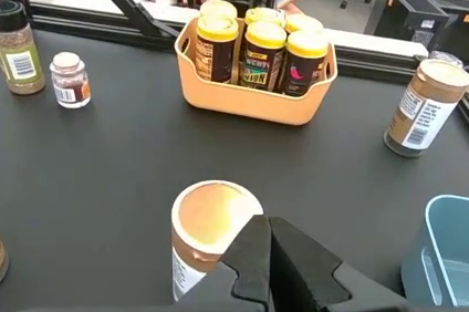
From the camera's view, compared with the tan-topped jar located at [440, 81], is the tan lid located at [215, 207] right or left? left
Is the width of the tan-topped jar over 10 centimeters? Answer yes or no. No.
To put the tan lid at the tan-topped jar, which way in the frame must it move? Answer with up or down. up
